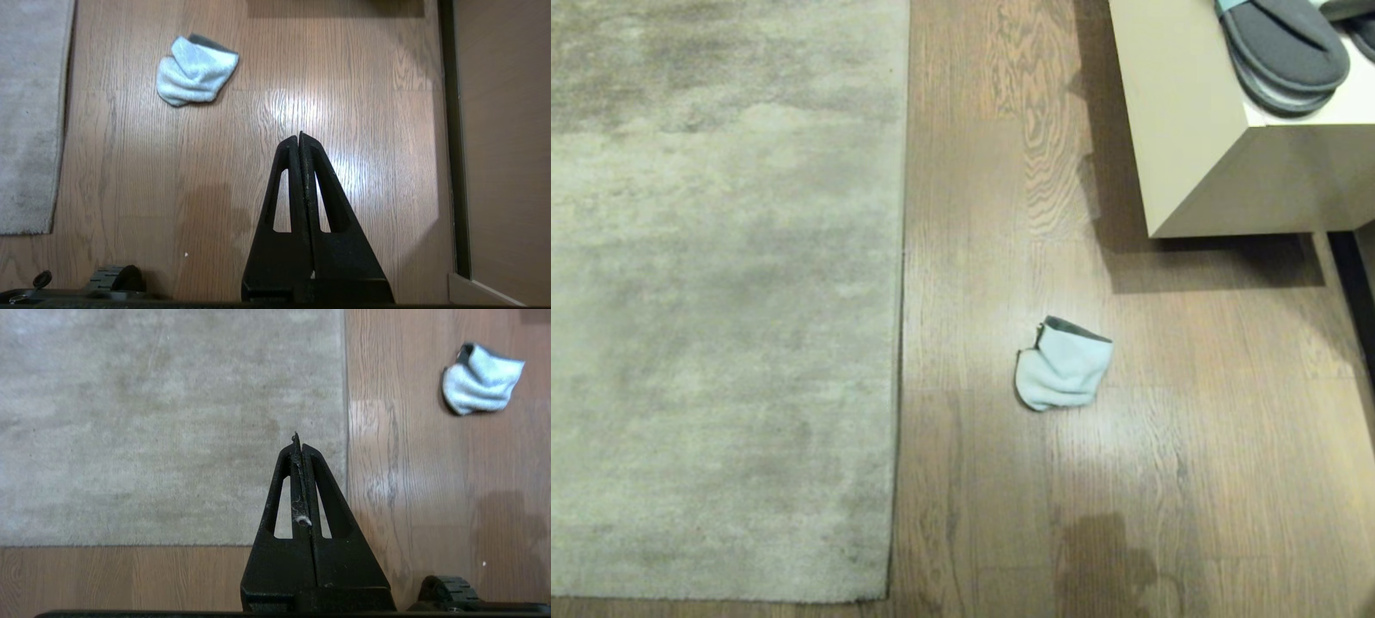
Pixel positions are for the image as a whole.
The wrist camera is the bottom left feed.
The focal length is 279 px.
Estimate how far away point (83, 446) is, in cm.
65.0
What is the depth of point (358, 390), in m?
0.658
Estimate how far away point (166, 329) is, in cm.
67.0
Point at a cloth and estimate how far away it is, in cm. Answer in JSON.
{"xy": [479, 379], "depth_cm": 61.0}
